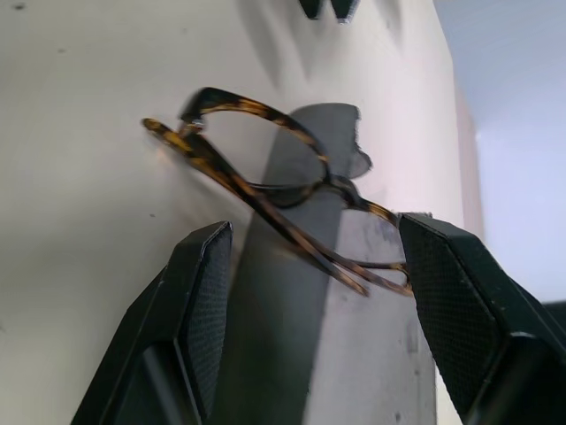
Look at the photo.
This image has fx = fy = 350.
Find the distance between point 271,26 and the camera. ~165 millimeters
Distance from camera: which is greater, point 311,46 or point 305,133? point 311,46
Depth reading at point 279,397? ~97 millimeters
Can you tell how far point 94,24 is from the camera? ~95 millimeters
is the camera less than 200 millimeters away from point 156,141
Answer yes or no. yes
